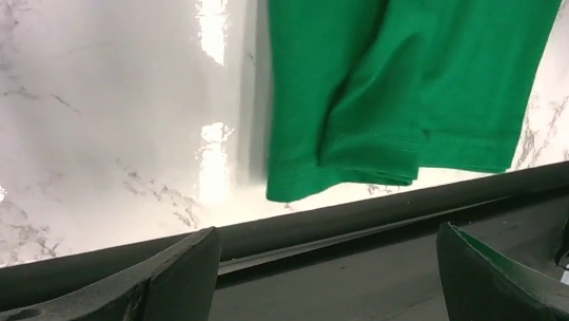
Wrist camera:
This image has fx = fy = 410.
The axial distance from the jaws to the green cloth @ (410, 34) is 3.9 inches.
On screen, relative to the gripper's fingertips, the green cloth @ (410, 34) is higher.
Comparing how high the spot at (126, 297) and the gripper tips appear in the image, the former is lower.
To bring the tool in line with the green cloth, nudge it right.
